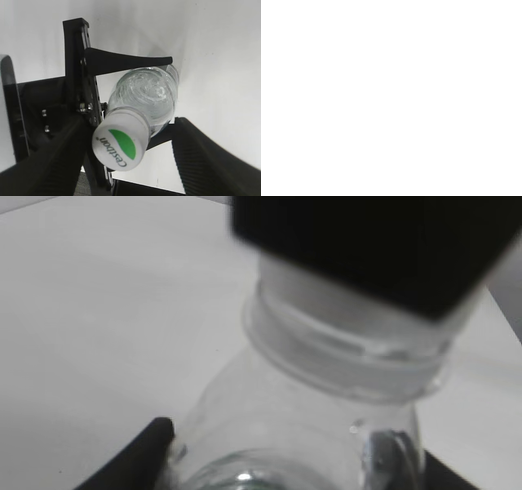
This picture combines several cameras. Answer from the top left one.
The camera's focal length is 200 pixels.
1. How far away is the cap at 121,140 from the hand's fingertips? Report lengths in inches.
0.5 inches
